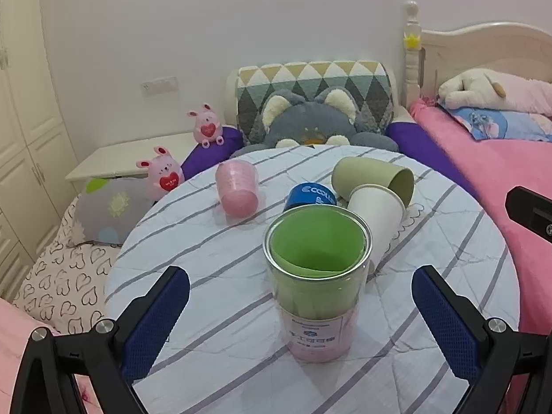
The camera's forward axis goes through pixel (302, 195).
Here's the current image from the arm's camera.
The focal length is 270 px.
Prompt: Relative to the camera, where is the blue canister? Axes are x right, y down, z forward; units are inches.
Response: (0.5, 0.1, 12.8)

